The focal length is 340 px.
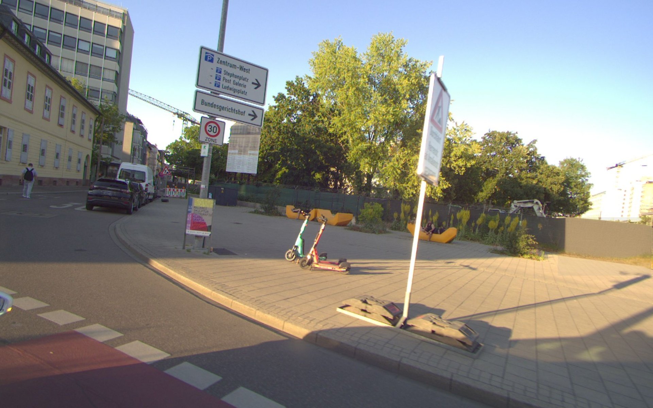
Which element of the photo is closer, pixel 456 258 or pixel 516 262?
pixel 456 258

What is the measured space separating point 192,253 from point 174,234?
3.05 metres

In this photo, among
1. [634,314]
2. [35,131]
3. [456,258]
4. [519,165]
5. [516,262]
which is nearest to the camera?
[634,314]

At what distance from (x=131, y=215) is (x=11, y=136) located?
1508 cm

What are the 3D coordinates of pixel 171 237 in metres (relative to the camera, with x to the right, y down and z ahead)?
(-4.48, 0.66, 9.63)

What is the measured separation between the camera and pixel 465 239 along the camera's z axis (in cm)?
2305

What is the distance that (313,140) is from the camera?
1633 inches

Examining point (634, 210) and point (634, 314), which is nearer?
point (634, 314)

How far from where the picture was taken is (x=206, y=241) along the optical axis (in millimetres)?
9483

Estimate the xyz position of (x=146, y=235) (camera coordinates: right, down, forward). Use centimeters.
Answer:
(-499, 60, 920)

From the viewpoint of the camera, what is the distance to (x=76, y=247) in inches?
279

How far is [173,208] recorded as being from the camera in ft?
70.4

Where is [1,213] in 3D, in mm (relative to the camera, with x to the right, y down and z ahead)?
(-9716, 17, 10003)

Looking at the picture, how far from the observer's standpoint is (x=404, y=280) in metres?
7.80

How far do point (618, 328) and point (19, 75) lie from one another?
32.4 meters

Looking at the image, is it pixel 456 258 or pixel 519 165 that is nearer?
pixel 456 258

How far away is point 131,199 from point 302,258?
1093cm

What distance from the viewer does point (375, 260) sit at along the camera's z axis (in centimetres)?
1042

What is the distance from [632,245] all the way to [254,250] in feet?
71.0

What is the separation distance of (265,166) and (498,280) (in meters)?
60.3

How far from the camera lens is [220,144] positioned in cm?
834

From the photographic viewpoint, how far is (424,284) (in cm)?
771

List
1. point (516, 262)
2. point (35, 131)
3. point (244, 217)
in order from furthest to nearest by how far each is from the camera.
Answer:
point (35, 131) → point (244, 217) → point (516, 262)
